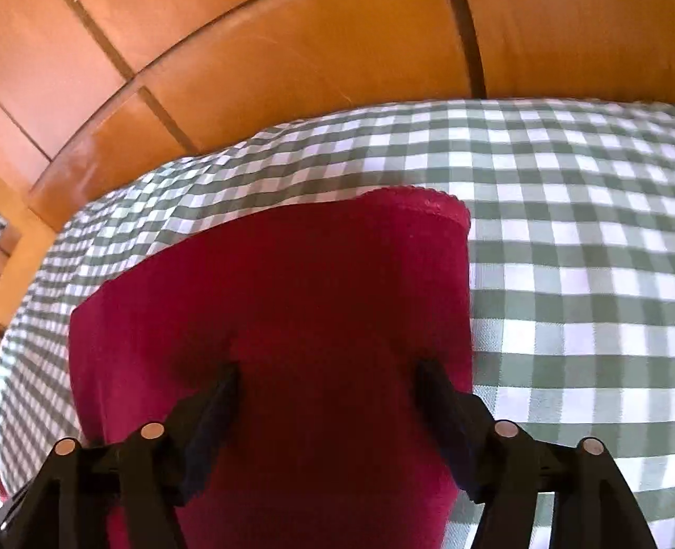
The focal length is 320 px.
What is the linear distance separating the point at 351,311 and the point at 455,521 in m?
0.096

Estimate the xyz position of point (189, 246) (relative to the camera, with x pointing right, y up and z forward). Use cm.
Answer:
(-7.6, 1.5, 15.4)

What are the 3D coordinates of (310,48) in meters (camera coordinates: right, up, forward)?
(-0.027, 0.232, 0.274)

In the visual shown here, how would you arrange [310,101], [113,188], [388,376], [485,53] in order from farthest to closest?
1. [113,188]
2. [310,101]
3. [485,53]
4. [388,376]

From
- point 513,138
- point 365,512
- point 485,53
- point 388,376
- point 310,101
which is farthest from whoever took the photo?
point 310,101

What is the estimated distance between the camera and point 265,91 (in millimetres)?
328

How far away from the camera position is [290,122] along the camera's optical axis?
33.6cm

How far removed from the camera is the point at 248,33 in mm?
264

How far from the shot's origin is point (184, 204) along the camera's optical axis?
29.5cm

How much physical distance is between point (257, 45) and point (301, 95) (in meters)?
0.079

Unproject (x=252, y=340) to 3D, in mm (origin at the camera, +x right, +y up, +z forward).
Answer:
(-32, -25, 120)

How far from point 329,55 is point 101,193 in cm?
56.3

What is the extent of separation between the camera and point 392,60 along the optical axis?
0.881 feet

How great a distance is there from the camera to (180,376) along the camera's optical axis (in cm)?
12.4

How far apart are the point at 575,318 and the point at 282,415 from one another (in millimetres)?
132

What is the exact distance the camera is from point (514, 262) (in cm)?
14.6

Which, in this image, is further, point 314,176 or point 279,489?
point 314,176

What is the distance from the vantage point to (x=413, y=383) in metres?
0.106

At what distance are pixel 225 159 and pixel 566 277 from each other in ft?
1.057

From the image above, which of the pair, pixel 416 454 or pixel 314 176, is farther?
pixel 314 176

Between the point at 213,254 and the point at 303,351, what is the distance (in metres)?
0.069

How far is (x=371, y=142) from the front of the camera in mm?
235

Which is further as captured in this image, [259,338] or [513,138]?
[513,138]
